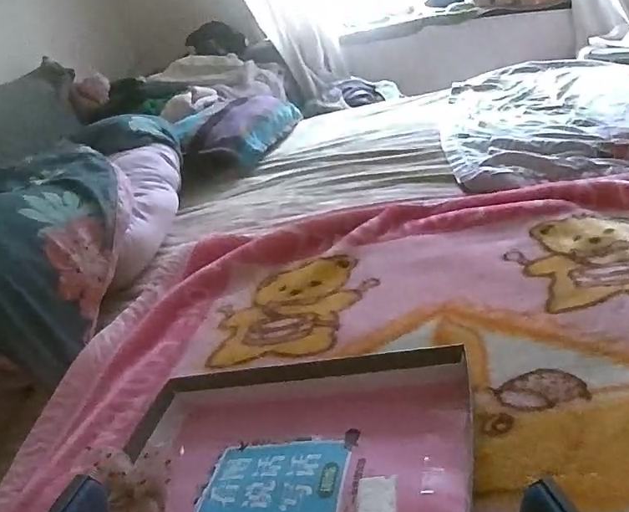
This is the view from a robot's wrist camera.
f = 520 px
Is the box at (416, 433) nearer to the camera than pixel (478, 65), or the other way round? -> The box at (416, 433).
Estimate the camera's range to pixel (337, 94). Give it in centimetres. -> 247.7 cm.
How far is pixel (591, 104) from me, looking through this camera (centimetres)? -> 106.6 cm.
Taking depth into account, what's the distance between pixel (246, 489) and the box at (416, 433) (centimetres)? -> 14.6 cm.
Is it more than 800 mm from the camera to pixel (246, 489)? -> No.
